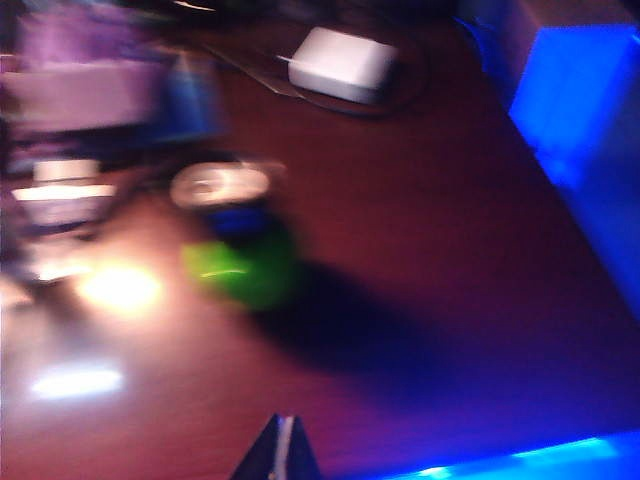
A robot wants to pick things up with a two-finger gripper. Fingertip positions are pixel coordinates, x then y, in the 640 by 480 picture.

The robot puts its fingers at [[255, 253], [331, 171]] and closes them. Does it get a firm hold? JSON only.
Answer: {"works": false, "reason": "slips"}

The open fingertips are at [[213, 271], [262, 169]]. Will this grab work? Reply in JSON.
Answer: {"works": true}

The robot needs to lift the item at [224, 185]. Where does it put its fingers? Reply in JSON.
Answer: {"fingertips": [[188, 247], [294, 215]]}

